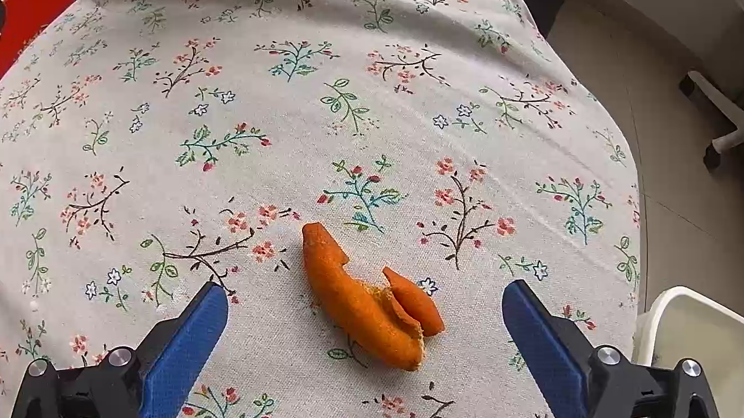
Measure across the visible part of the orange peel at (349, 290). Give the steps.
Physical span: about 5.9 cm
Opposite edges: (303, 261), (423, 338)
Apparent span = sqrt((423 - 303)^2 + (338 - 261)^2) = 143 px
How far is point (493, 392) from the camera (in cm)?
12.7
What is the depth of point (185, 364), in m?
0.076
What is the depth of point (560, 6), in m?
0.434
